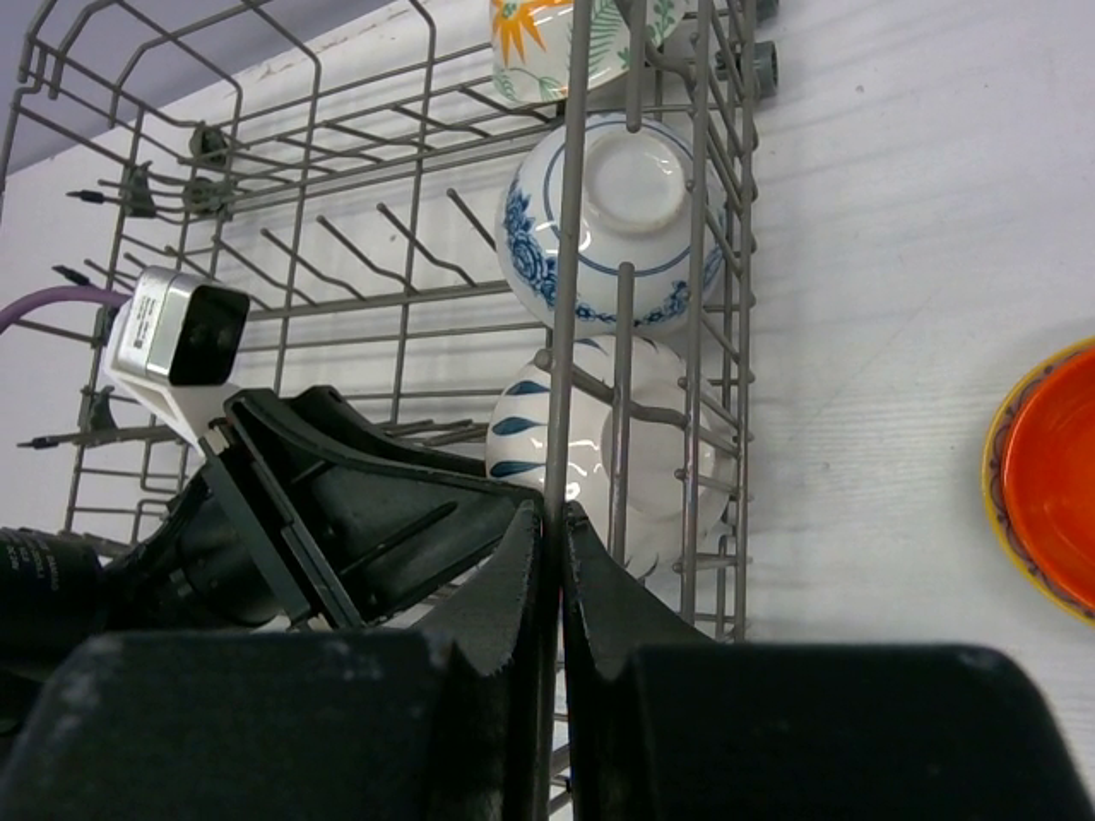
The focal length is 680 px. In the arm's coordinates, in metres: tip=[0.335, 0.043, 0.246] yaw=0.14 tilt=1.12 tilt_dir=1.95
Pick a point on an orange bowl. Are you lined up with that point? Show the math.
Orange bowl: at (1047, 479)
Where the gripper would land if lowered vertically: (754, 530)
Error right in the picture ≈ 0.124 m
Error up in the picture ≈ 0.017 m
Picture right, in the arm's axes = (cos(yaw), sin(yaw)) = (cos(0.14), sin(0.14)) = (0.990, 0.140)
Picture up, in the arm's axes = (-sin(yaw), cos(yaw)) = (-0.140, 0.990)
Move = error right · picture right + error up · picture up = 0.124 · (0.990, 0.140) + 0.017 · (-0.140, 0.990) = (0.120, 0.034) m
Goal = tip + move = (0.335, 0.043) + (0.120, 0.034) = (0.455, 0.077) m
Length of the move = √(0.120² + 0.034²) = 0.125 m
Lined up (within 0.02 m)? 0.125 ≥ 0.02, so no
